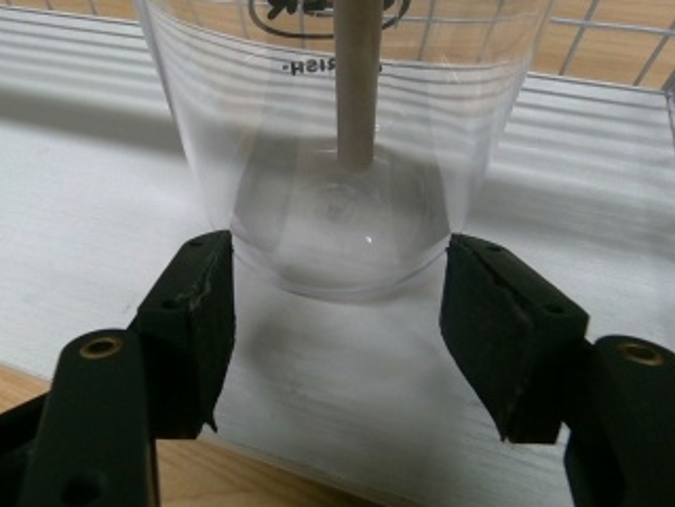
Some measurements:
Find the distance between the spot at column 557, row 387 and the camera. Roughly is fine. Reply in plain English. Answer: Depth: 7 cm.
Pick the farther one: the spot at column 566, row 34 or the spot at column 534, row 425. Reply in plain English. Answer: The spot at column 566, row 34 is further.
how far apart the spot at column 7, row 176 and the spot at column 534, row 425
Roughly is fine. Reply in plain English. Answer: I get 17 cm.
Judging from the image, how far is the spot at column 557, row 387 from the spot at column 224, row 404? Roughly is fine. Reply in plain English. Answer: Somewhere around 7 cm.
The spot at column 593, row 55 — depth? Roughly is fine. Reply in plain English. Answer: I'd say 21 cm.
